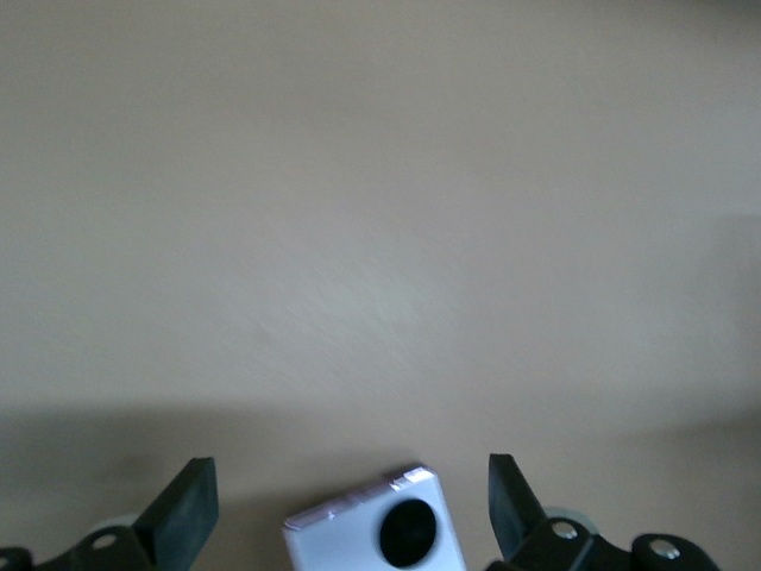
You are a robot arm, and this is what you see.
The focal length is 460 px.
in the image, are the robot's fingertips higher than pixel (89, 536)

yep

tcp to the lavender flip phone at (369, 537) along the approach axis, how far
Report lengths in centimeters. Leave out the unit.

4.9

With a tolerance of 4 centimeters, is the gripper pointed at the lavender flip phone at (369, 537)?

nope

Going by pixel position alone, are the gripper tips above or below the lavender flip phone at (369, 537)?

above

